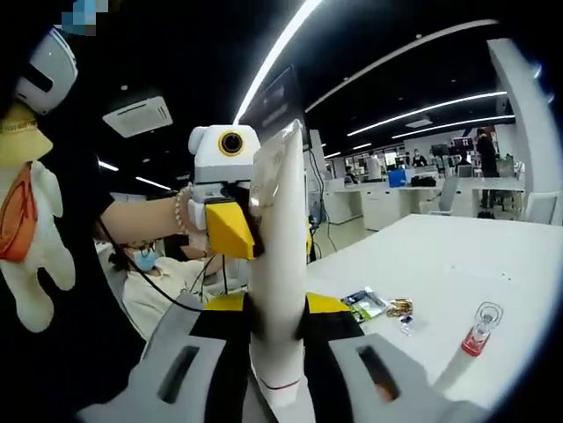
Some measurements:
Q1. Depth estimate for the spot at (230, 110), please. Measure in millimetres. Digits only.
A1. 2904

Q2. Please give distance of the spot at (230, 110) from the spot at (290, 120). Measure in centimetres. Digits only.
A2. 285.0

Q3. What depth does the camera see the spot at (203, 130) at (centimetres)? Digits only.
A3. 18.7

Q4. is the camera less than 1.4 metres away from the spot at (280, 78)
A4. Yep.

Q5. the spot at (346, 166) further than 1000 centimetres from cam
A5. Nope.

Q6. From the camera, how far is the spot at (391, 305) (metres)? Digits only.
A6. 0.349

